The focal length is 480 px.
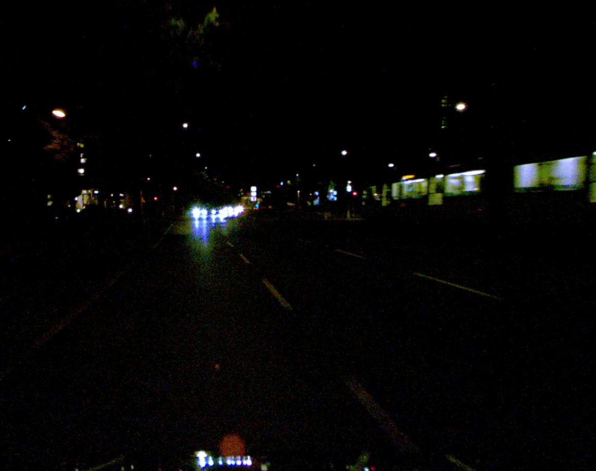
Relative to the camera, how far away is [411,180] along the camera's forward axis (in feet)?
99.4

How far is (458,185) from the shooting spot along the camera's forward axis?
25.6 m

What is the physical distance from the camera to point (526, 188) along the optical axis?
793 inches

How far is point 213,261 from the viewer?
14.9 meters

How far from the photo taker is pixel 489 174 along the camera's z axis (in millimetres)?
22183

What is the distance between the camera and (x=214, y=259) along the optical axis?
15.7 m

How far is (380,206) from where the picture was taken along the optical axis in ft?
116

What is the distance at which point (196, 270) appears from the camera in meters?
12.8

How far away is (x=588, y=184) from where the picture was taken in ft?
66.7
